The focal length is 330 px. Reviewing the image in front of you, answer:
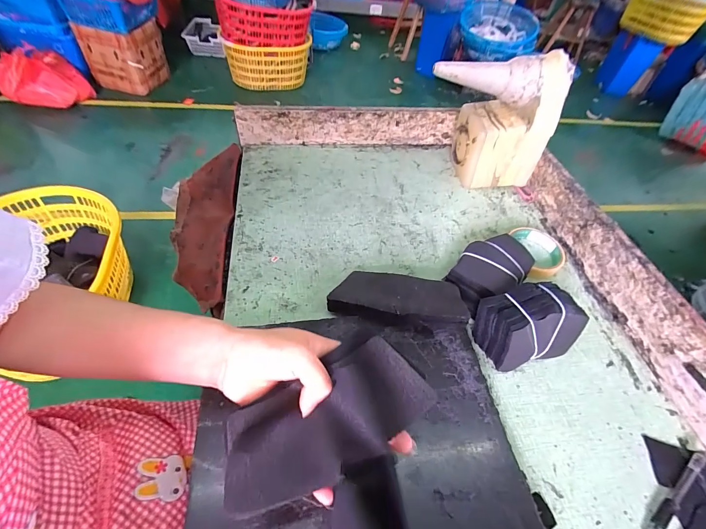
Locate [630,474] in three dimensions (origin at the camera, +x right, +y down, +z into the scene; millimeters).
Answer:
(286, 217, 342)

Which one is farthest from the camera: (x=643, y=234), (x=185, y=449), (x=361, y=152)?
(x=643, y=234)

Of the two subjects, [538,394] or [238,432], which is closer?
[238,432]

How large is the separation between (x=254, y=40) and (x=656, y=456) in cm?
293.3

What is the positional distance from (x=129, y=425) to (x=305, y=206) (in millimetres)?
372

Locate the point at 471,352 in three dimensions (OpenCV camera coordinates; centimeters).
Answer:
(13.6, 10.2, 38.2)

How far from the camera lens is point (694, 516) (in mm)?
321

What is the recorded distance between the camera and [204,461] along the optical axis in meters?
0.295

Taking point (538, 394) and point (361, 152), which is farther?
point (361, 152)

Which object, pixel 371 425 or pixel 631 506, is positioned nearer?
pixel 371 425

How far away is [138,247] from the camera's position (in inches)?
60.17

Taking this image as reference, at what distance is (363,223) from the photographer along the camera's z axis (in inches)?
21.19

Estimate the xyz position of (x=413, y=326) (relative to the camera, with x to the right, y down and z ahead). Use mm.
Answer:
(72, 74, 395)

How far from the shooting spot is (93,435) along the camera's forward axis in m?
0.350

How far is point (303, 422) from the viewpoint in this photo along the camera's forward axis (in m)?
0.249

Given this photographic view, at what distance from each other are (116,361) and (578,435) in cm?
46.3

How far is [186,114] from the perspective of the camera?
233.8 centimetres

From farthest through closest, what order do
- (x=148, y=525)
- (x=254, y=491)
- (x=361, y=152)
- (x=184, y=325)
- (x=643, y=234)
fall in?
1. (x=643, y=234)
2. (x=361, y=152)
3. (x=148, y=525)
4. (x=184, y=325)
5. (x=254, y=491)

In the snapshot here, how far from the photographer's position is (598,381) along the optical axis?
40.6 cm

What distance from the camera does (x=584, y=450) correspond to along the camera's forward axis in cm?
35.4

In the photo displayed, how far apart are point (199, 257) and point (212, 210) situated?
11.5 cm

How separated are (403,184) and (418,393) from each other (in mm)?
436

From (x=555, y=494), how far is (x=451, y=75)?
21.72 inches
